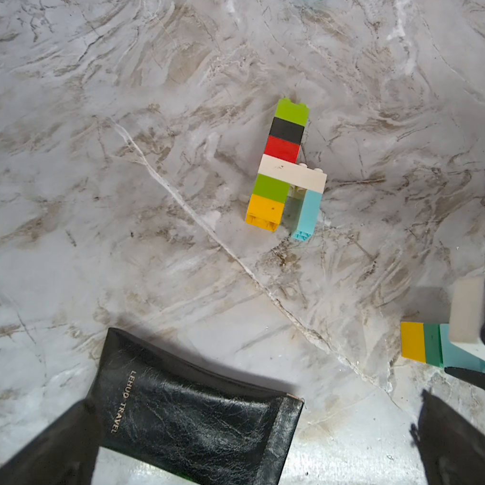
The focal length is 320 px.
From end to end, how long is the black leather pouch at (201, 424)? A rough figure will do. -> approximately 172 millimeters
